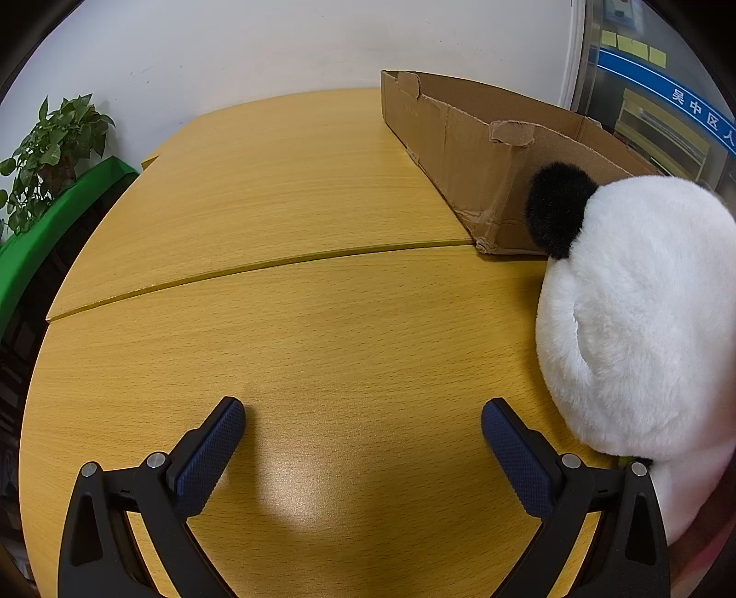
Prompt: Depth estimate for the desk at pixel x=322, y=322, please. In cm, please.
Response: approximately 14.3 cm

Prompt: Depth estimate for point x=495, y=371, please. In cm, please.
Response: approximately 12.5 cm

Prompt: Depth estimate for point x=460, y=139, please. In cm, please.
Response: approximately 15.6 cm

